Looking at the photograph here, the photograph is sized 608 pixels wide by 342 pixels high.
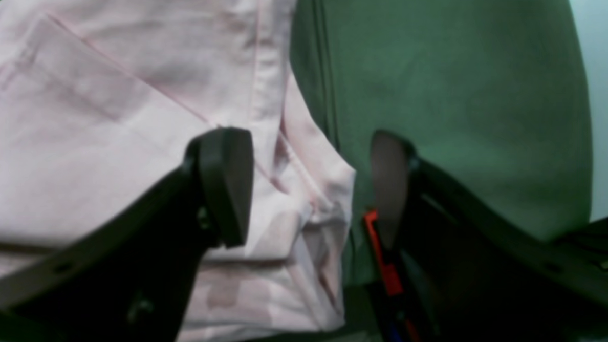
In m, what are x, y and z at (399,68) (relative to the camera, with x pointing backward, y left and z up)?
(-0.181, -0.063, 0.067)

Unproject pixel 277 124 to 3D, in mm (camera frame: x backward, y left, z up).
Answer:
(-168, 16, 28)

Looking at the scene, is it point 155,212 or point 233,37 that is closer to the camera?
point 155,212

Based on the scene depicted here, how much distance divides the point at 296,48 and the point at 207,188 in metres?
0.12

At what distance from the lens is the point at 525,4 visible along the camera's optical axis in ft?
0.62

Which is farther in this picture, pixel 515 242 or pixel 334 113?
pixel 334 113

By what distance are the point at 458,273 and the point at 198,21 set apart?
0.18 m

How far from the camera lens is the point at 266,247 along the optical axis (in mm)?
158

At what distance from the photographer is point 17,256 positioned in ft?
0.51

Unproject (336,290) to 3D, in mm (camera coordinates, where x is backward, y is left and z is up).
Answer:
(-167, -20, -71)

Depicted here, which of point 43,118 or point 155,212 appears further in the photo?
point 43,118

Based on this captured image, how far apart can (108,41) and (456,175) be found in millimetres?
227

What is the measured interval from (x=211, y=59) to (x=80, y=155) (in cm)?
9.1

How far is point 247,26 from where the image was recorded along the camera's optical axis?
0.17 meters

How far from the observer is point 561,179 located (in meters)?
0.19

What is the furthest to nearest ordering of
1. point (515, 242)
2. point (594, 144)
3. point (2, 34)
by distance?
point (594, 144), point (2, 34), point (515, 242)

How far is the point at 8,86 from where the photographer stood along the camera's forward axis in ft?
0.52

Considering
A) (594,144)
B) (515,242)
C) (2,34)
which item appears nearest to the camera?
(515,242)

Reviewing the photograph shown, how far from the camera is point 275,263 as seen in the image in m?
0.17

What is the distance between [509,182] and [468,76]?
77mm

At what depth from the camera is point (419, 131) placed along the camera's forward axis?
0.18 metres

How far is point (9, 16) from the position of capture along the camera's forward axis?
0.15 metres

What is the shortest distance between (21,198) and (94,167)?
0.139 feet
